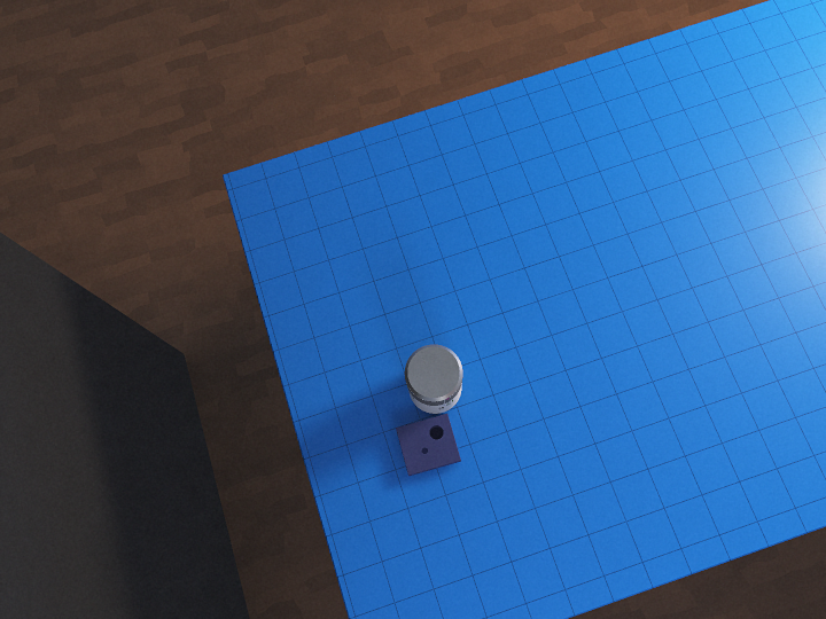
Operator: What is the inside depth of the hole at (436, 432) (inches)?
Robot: about 0.7in
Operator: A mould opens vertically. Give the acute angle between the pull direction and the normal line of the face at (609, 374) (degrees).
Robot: about 0°
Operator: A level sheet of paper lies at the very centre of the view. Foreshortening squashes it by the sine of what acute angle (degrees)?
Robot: about 73°
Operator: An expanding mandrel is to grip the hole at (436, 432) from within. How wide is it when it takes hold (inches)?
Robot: about 0.8in
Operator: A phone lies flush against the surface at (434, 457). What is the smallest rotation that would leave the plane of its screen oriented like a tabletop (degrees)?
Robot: about 1°
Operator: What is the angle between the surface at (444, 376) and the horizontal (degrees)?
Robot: about 0°
